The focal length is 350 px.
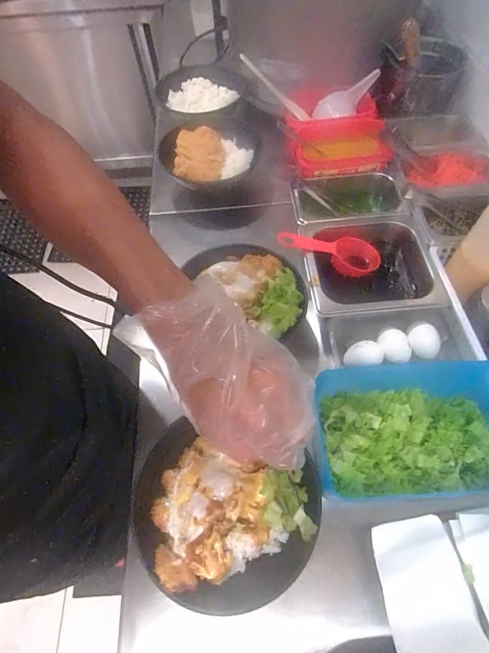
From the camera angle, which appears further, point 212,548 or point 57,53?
point 57,53

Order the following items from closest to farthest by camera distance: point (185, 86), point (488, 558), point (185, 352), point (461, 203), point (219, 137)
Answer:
point (185, 352) < point (488, 558) < point (461, 203) < point (219, 137) < point (185, 86)

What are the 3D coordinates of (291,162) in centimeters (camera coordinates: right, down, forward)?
(9.0, -31.3, 67.7)

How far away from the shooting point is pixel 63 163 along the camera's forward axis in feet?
0.91

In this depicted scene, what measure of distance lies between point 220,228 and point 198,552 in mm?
491

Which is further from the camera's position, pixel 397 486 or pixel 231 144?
pixel 231 144

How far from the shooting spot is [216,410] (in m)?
0.24

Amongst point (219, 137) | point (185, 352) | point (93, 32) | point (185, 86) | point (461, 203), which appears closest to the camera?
point (185, 352)

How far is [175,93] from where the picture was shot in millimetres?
760

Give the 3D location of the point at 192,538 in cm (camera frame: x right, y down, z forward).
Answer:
(-4.8, 19.5, 32.8)

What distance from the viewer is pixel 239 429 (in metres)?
0.24

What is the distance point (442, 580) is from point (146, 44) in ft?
5.43

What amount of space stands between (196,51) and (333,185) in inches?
28.96

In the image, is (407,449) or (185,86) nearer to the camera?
(407,449)

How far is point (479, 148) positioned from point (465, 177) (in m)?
0.06

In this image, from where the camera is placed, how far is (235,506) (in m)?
0.34

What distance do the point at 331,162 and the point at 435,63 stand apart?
35.1 cm

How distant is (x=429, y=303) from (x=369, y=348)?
0.312 feet

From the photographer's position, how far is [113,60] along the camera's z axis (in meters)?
1.33

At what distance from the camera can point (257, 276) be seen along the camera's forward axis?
0.49 m

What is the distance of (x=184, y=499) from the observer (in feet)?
1.15

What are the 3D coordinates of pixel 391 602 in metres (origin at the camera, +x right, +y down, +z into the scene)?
(0.131, 0.244, 0.314)

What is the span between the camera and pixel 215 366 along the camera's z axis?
0.24 meters
